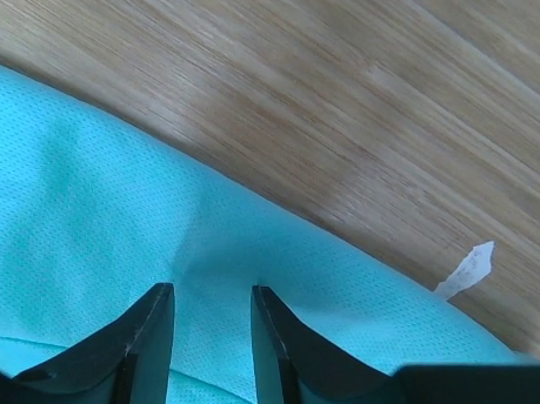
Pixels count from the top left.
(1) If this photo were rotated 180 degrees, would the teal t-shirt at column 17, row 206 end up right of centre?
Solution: Yes
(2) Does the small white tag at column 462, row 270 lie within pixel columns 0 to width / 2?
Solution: No
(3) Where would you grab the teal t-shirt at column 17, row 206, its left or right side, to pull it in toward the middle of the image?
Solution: Right
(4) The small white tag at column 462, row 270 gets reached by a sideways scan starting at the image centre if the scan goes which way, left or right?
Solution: Right
